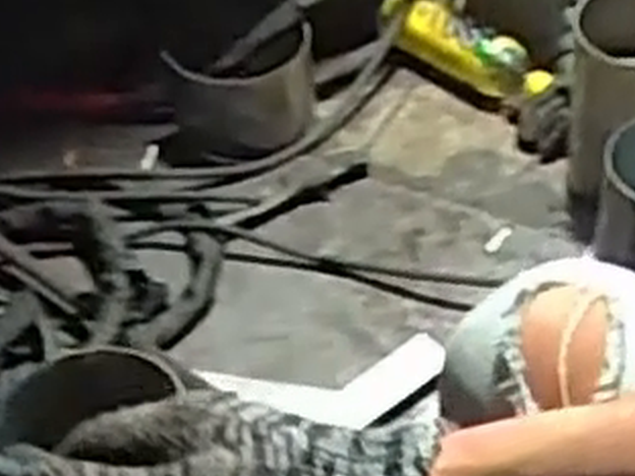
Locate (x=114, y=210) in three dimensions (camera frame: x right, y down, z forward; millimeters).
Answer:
(-193, -25, 1227)

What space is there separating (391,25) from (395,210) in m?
0.224

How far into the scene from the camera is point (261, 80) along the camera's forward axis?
1238 millimetres

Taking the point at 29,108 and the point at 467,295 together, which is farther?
the point at 29,108

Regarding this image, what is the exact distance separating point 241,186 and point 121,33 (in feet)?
1.034

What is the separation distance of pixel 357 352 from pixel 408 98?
1.062 ft

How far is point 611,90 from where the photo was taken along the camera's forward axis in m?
1.104

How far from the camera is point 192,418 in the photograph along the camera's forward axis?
19.15 inches

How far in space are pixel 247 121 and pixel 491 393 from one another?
0.772 m

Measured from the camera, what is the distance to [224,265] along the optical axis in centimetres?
117.1

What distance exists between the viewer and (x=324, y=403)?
104.3 cm

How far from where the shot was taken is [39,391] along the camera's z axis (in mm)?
966

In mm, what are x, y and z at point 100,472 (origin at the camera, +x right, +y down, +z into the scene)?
(-79, 87, 462)

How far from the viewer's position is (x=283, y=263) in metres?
1.175

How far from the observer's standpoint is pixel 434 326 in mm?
1088

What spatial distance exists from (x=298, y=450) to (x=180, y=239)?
0.745 meters

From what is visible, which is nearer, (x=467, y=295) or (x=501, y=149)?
(x=467, y=295)

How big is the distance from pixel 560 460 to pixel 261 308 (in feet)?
2.264

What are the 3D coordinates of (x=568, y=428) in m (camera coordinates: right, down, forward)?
(0.098, 0.074, 0.473)

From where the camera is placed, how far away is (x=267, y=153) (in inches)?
50.27
